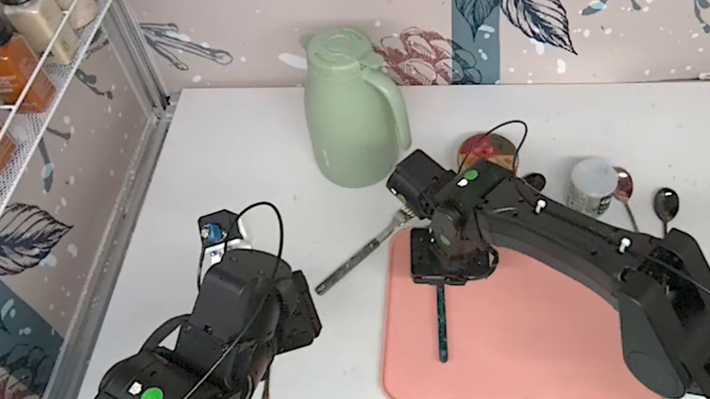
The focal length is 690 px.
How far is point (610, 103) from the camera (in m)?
1.232
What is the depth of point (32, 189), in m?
0.947
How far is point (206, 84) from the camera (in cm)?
126.1
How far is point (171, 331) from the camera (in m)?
0.537
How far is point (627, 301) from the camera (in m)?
0.570
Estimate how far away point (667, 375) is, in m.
0.583
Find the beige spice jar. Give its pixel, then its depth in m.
(33, 13), 0.771 m
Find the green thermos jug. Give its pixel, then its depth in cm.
(355, 108), 96.7 cm
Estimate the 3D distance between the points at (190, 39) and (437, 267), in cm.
64.3
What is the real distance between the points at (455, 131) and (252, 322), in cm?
67.5
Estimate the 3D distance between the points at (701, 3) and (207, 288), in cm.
97.2
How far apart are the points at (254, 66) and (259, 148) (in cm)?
16.1
